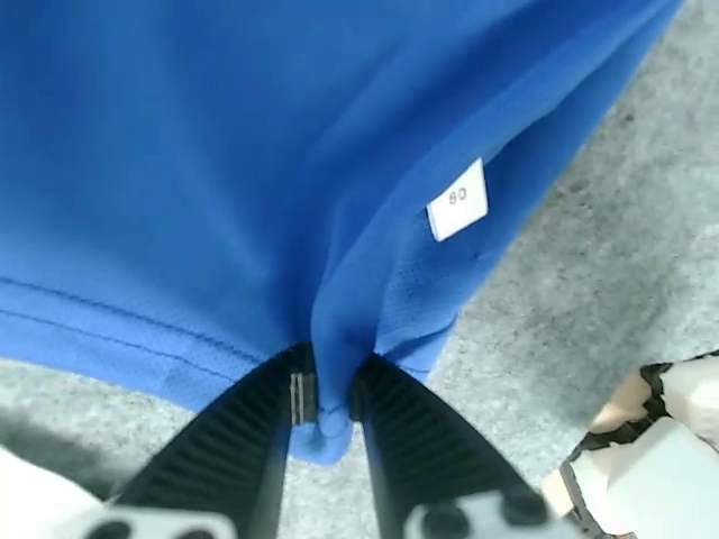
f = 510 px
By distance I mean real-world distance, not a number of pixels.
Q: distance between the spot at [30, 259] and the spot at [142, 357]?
3.5cm
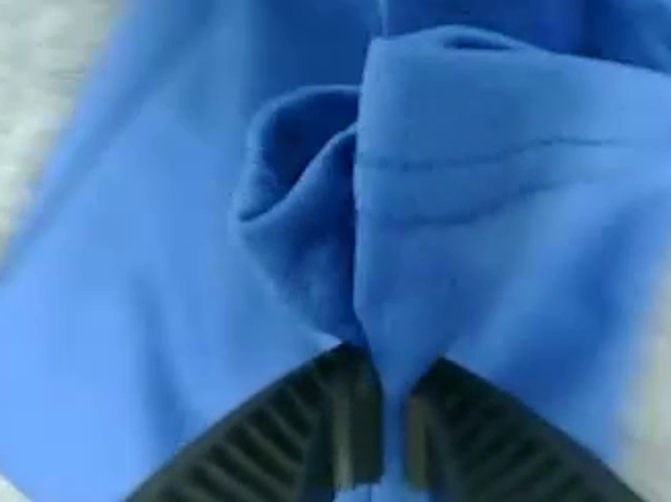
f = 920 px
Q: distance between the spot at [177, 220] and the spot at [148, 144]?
1.6cm
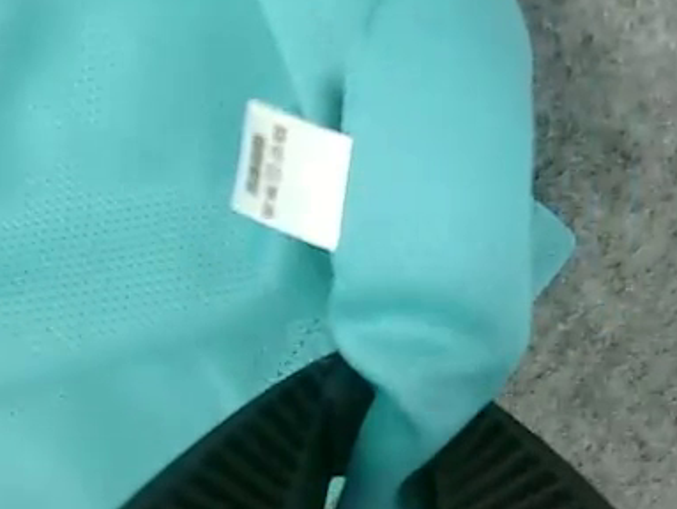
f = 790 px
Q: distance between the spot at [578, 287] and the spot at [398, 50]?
7.2cm
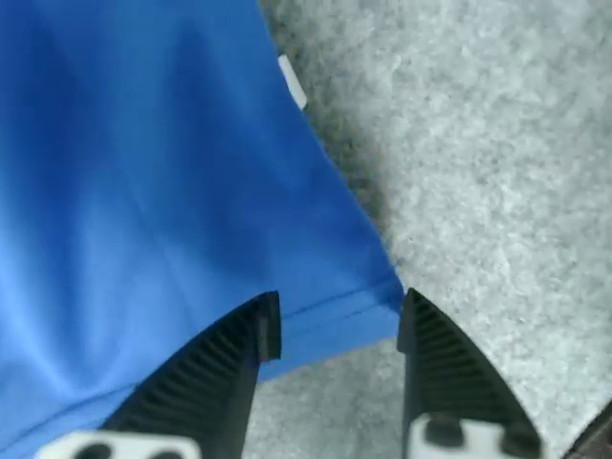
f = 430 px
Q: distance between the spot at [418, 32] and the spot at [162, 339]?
12.5cm
